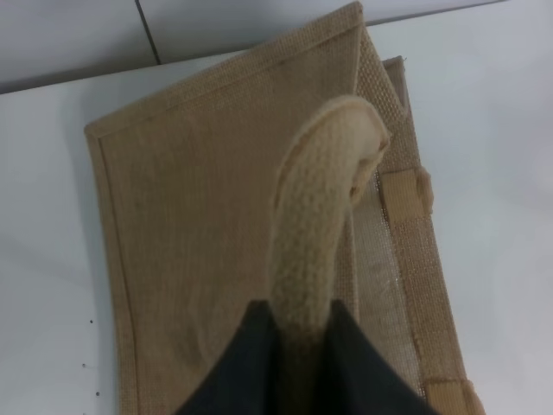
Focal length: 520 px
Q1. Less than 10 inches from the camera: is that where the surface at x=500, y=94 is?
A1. No

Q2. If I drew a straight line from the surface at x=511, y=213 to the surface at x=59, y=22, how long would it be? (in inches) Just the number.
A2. 17.5

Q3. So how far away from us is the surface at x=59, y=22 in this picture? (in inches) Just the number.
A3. 18.7

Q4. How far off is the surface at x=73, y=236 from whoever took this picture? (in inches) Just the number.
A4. 19.1

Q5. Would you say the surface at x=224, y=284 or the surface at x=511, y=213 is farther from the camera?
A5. surface at x=511, y=213

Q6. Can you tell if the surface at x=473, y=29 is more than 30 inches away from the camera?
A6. No

